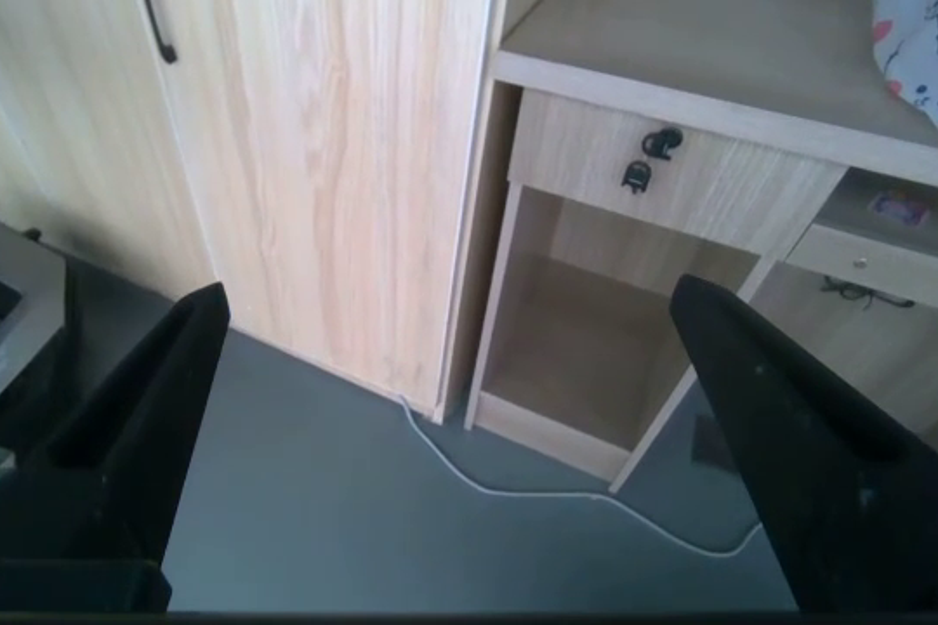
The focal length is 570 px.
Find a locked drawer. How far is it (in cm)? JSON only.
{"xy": [735, 191], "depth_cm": 52.3}
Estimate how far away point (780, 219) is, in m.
0.52
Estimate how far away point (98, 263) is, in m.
1.13
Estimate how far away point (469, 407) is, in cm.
95.8
